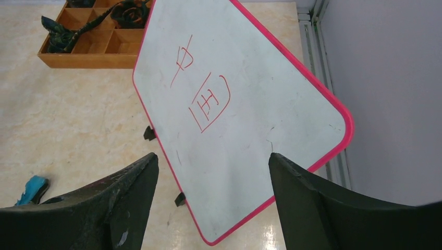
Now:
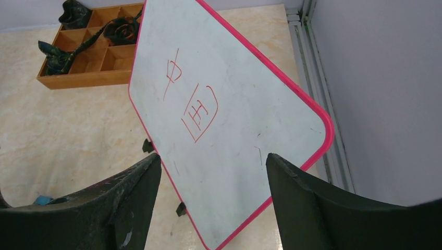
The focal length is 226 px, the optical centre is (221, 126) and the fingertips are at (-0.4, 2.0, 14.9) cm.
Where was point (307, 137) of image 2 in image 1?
[325, 133]
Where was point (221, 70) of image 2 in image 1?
[237, 59]
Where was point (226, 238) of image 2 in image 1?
[227, 231]
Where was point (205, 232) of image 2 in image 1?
[204, 224]
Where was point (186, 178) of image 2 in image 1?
[189, 168]
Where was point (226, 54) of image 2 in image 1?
[244, 44]
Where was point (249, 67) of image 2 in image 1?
[269, 58]
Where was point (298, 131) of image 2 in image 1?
[316, 126]
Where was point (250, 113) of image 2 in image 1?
[265, 106]
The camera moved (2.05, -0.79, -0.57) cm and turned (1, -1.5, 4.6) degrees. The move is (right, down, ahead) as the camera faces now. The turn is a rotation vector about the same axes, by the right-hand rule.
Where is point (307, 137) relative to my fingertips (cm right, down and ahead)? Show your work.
Match in image 1: (325, 133)
Lens distortion: small
Corrected for the turn = (325, 133) rotated by (-1, 1.5, -4.6) degrees = (333, 128)
Disparity in x = 333 - 307 = 26 px
Pixels from centre = 333 - 221 = 112 px
Depth = (focal length * move right - pixels from centre * move ahead) / disparity = (226 * 2.05 - 112 * (-0.57)) / 26 = (463.3 - (-63.84)) / 26 = 527.14 / 26 = 20.3 cm
Right of the camera = (x - centre x) * depth / focal length = (307 - 221) * 20.3 / 226 = 7.7 cm
Down from the camera = (y - centre y) * depth / focal length = (137 - 126) * 20.3 / 226 = 1.0 cm
Offset = (right, down, depth) - fingertips = (7.7, 1.0, 20.3) - (-0.4, 2.0, 14.9) = (8.1, -1.0, 5.4) cm
Would closing now pinch that exact spot? no
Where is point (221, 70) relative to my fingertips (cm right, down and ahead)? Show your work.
Match in image 1: (237, 59)
Lens distortion: small
Corrected for the turn = (237, 59) rotated by (-1, 1.5, -4.6) degrees = (238, 62)
Disparity in x = 238 - 221 = 17 px
Pixels from centre = 238 - 221 = 17 px
Depth = (focal length * move right - pixels from centre * move ahead) / disparity = (226 * 2.05 - 17 * (-0.57)) / 17 = (463.3 - (-9.69)) / 17 = 472.99 / 17 = 27.8 cm
Right of the camera = (x - centre x) * depth / focal length = (221 - 221) * 27.8 / 226 = 0.0 cm
Down from the camera = (y - centre y) * depth / focal length = (70 - 126) * 27.8 / 226 = -6.9 cm
Offset = (right, down, depth) - fingertips = (0.0, -6.9, 27.8) - (-0.4, 2.0, 14.9) = (0.4, -8.9, 12.9) cm
Would closing now pinch that exact spot? no
